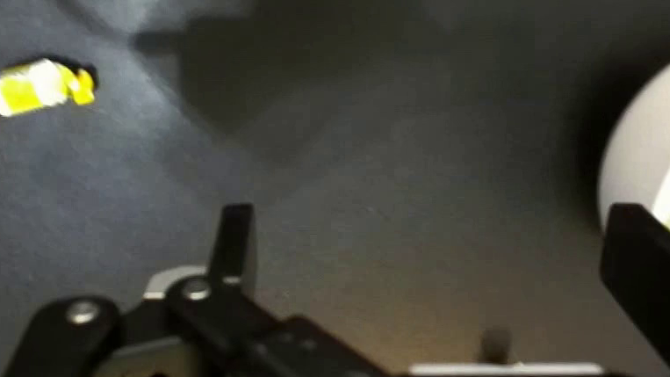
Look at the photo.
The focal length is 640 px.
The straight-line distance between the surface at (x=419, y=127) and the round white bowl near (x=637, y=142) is 8.6cm.
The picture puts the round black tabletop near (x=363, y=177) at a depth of 28.6cm.
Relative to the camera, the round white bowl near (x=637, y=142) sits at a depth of 25.3cm.
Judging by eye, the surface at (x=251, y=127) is 26.8cm from the camera.
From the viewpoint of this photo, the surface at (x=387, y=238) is 30.0cm away.
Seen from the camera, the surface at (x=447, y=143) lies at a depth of 28.7cm.
